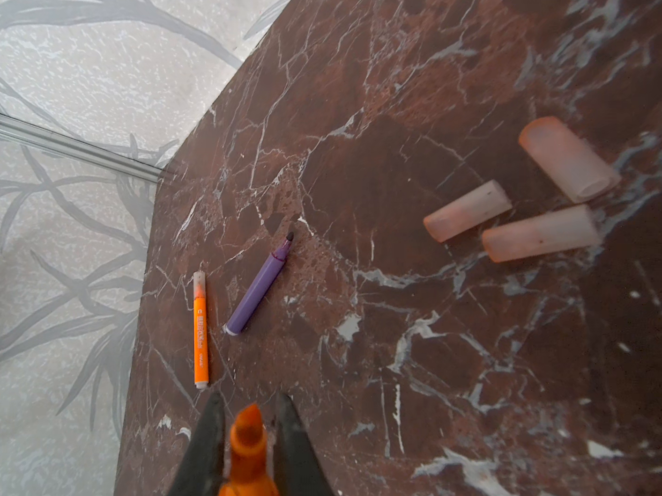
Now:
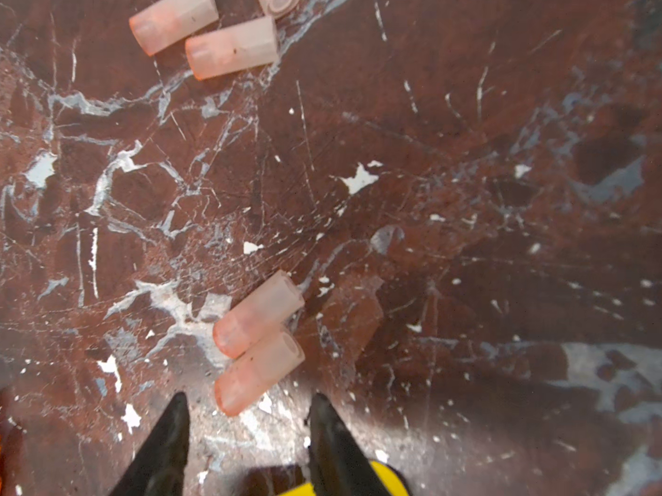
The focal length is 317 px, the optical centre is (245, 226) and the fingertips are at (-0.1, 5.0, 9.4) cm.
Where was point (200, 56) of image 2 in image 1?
[499, 244]
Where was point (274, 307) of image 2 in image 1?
out of view
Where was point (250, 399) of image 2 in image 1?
out of view
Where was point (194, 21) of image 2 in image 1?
[486, 214]
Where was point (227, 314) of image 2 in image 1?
out of view
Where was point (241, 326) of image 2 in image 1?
out of view
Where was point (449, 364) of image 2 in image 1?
out of view
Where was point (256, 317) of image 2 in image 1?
out of view
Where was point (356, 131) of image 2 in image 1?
out of view
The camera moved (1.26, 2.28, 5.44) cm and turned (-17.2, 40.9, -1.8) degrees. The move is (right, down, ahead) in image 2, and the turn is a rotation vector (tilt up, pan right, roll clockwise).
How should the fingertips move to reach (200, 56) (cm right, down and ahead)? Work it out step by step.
Same point in image 1: (499, 244)
Lens distortion: small, but non-square pixels can throw off triangulation
Estimated depth ≈ 12.8 cm
Right of the camera ≈ -1.8 cm
Down from the camera ≈ -6.5 cm
Offset = (right, down, depth) − fingertips = (-1.8, -6.5, 12.8) − (-0.1, 5.0, 9.4) = (-1.7, -11.5, 3.4) cm
Would closing now pinch that exact spot? no
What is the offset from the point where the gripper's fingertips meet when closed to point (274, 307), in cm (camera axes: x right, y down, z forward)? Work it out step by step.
Same point in image 1: out of view, so can't triangulate
Estimated depth ≈ 12.0 cm
Right of the camera ≈ 1.1 cm
Down from the camera ≈ 2.8 cm
Offset = (right, down, depth) − fingertips = (1.1, 2.8, 12.0) − (-0.1, 5.0, 9.4) = (1.2, -2.2, 2.6) cm
Would closing now pinch that exact spot? no
